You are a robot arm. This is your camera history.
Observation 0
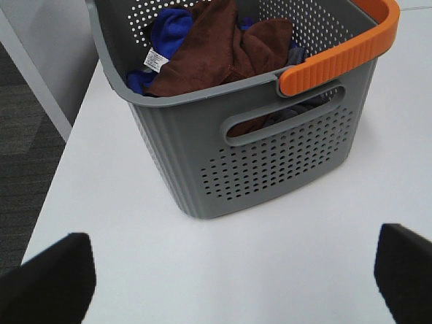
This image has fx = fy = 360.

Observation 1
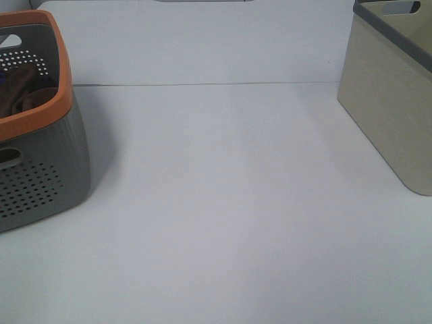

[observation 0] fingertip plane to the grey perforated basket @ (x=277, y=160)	10in
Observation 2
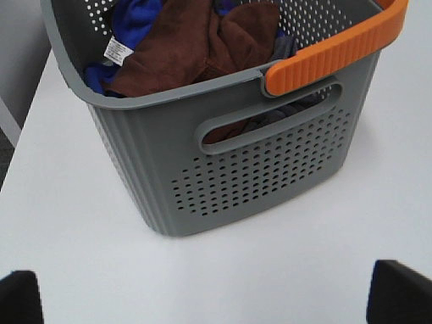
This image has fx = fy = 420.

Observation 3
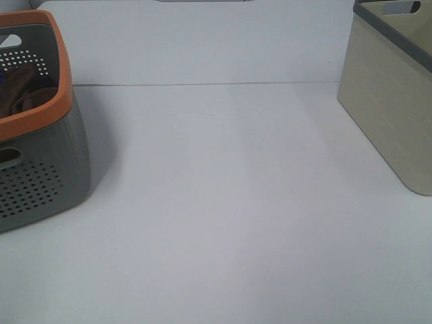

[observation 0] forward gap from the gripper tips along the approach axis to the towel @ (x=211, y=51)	17in
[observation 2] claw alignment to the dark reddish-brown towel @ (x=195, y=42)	0in left, 2in up
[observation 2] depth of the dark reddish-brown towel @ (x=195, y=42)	19in
